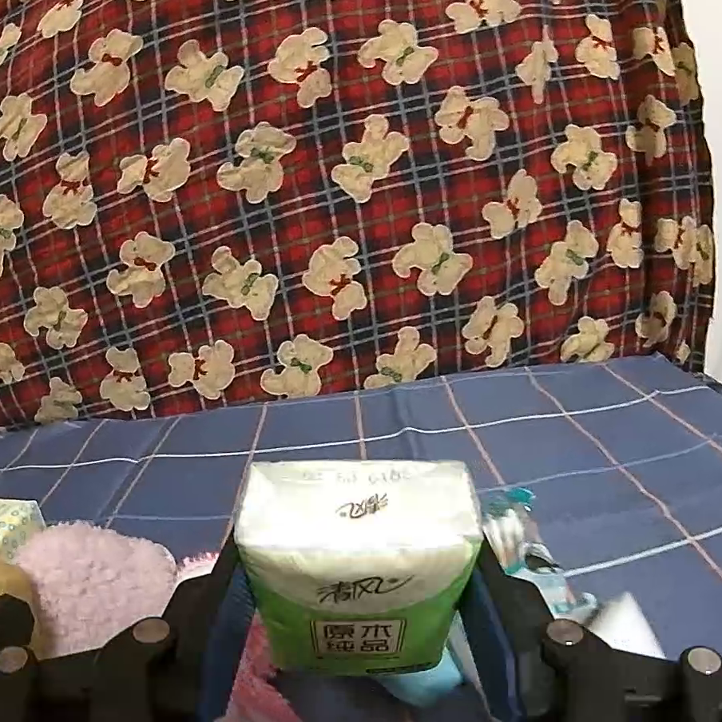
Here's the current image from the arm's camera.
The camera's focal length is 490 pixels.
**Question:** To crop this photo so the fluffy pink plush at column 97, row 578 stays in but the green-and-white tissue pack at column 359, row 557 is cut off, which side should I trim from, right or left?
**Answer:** right

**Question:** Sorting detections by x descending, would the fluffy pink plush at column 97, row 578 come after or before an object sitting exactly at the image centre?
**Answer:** after

